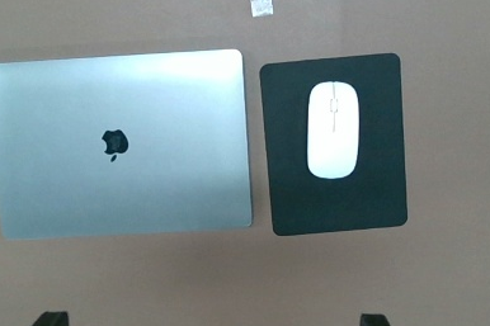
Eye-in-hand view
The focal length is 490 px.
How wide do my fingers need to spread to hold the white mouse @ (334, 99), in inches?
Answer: About 2.3in
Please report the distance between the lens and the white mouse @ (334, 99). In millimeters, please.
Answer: About 573mm
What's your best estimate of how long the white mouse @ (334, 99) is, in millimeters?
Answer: About 114mm
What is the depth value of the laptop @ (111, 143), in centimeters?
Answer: About 57.6cm
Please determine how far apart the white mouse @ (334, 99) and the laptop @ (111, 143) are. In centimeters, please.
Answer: About 26.6cm
